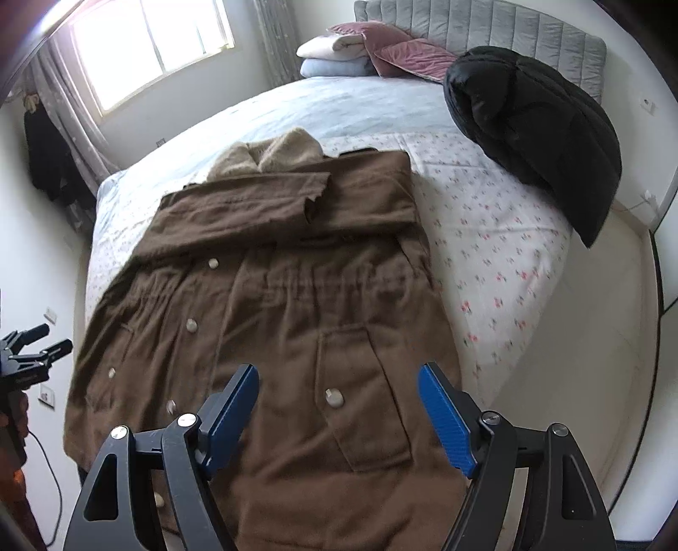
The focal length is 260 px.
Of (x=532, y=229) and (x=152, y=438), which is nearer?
(x=152, y=438)

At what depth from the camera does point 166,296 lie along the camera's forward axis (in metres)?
0.32

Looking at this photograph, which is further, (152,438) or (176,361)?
(176,361)

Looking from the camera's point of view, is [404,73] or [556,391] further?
[404,73]

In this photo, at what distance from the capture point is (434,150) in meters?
0.47

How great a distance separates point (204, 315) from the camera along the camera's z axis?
0.29 metres

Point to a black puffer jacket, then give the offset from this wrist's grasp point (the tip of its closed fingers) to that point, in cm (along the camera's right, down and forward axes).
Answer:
(538, 140), offset (29.5, -26.6, 12.7)

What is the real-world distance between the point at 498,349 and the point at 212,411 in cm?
27.9

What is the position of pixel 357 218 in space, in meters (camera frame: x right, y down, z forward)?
(0.023, -0.101, 0.342)

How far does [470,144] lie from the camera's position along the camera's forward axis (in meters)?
0.47

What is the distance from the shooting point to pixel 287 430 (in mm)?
207

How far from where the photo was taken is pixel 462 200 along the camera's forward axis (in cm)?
36.6

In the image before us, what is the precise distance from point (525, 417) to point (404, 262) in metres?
0.23

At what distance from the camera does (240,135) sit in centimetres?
76.2

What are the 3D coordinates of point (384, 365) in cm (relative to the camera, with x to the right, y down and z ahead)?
(4.1, 6.7, 23.6)

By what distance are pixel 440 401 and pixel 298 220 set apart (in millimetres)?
295

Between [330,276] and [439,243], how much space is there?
0.15 metres

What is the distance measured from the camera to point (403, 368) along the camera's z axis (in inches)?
9.10
